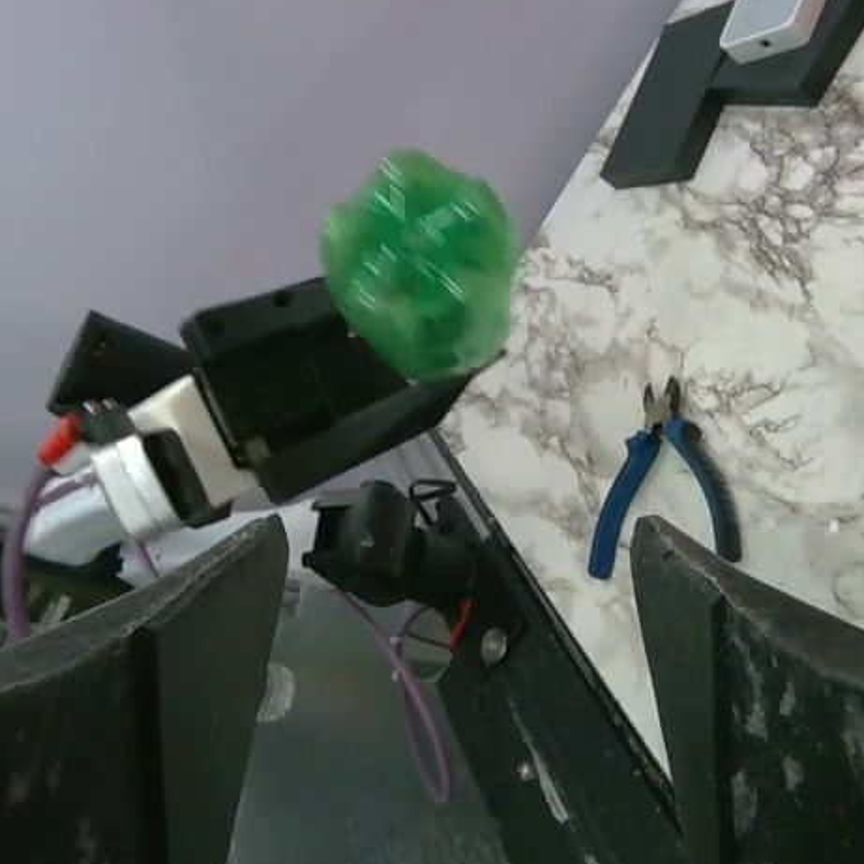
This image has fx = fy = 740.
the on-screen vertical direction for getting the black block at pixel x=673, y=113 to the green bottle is down
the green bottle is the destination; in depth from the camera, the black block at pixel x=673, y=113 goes closer
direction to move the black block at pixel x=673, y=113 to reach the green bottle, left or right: left
